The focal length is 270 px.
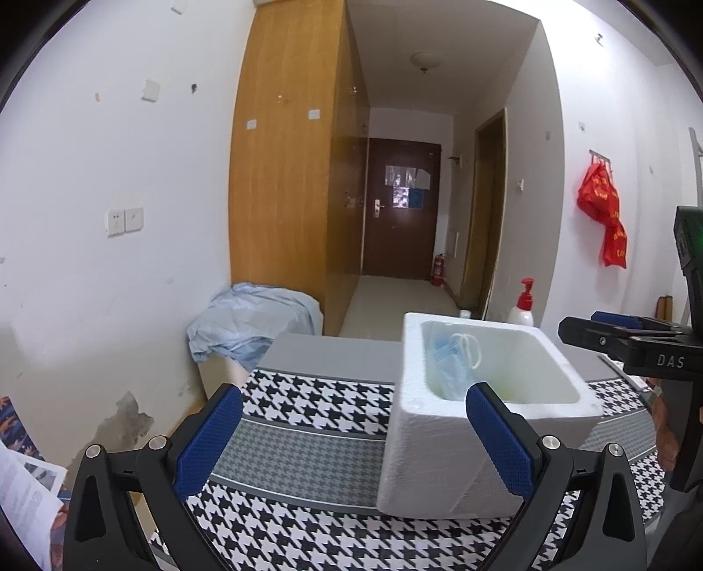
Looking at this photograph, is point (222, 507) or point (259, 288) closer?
point (222, 507)

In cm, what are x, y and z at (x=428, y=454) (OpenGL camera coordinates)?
(5.4, -10.9, -17.0)

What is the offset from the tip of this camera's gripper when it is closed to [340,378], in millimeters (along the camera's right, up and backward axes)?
(-23, -92, -326)

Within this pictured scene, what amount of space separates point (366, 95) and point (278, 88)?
2009mm

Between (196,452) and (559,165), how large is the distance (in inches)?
68.95

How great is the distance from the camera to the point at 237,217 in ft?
4.58

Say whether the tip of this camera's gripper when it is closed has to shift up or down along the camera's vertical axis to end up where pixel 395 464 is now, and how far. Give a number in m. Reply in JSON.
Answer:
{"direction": "down", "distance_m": 0.087}

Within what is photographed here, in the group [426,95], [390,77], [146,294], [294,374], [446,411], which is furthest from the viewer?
[426,95]

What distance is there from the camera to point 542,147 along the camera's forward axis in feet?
3.80

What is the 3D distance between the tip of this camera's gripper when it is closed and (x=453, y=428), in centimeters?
8.6

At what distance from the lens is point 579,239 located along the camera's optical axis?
109.6cm

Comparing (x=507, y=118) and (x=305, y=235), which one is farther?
(x=507, y=118)

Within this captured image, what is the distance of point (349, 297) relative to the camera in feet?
9.18

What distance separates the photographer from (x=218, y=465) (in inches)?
10.17

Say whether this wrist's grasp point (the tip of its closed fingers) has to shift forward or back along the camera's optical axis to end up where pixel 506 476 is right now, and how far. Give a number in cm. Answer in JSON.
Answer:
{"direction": "back", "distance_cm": 6.4}

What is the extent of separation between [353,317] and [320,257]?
1.23 meters

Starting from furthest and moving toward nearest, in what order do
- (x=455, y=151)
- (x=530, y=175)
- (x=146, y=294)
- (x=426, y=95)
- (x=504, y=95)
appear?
1. (x=455, y=151)
2. (x=426, y=95)
3. (x=504, y=95)
4. (x=530, y=175)
5. (x=146, y=294)

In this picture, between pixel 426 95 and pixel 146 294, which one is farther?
pixel 426 95

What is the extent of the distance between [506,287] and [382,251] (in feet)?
7.61

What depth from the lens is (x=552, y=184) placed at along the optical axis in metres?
1.14

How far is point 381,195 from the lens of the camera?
3628 mm

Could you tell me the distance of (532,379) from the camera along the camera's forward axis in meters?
0.25

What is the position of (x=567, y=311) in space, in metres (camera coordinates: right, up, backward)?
(1.279, -0.033, -1.247)

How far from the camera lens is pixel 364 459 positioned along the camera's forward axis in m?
0.30

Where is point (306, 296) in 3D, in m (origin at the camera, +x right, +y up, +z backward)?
(-0.260, 0.051, -1.460)

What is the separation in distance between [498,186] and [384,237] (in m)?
2.02

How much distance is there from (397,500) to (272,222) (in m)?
1.44
